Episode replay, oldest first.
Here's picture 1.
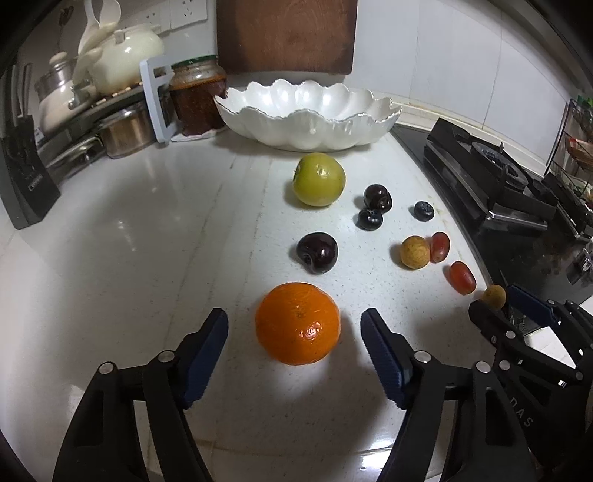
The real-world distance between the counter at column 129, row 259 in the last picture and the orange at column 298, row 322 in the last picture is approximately 16.9 cm.
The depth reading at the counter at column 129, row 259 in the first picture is 17.1 cm.
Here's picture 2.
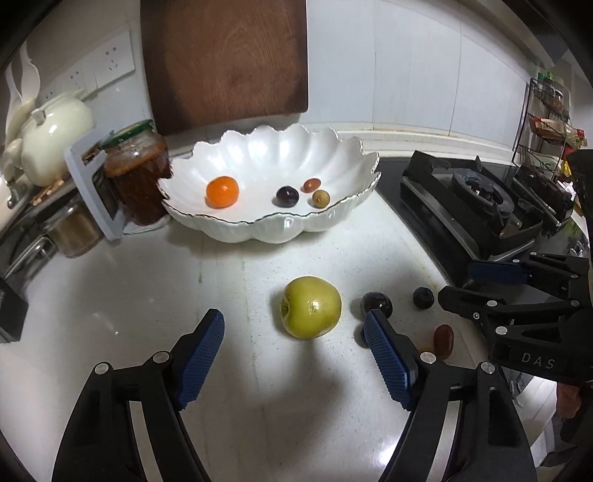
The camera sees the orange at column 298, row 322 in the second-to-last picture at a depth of 10.5 cm.
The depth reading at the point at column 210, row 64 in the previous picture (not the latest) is 26.2 cm.
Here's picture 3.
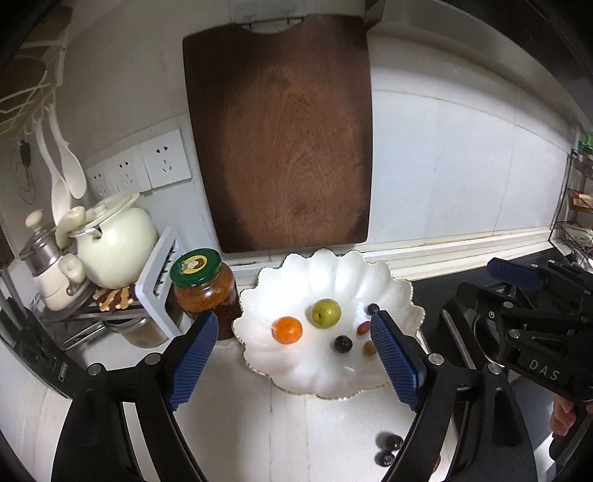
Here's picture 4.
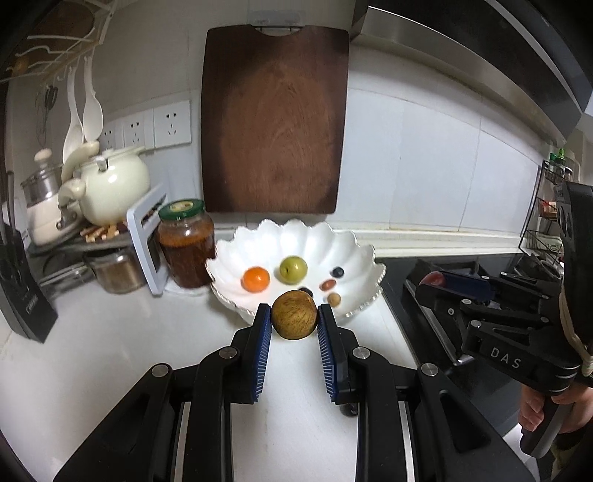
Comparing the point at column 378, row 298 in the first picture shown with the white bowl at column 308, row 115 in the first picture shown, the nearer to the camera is the point at column 378, row 298 in the first picture shown.
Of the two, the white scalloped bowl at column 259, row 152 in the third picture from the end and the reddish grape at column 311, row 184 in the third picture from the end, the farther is the white scalloped bowl.
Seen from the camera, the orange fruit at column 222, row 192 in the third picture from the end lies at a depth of 27.9 cm.
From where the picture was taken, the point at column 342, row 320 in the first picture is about 14.1 cm away.
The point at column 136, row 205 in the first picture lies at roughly 22.3 cm from the camera.
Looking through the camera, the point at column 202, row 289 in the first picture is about 15.4 cm away.
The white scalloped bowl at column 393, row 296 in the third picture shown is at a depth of 36.2 cm.
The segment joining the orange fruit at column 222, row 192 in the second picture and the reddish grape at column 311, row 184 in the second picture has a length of 12.1 cm.
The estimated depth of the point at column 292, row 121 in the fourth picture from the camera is 36.5 cm.
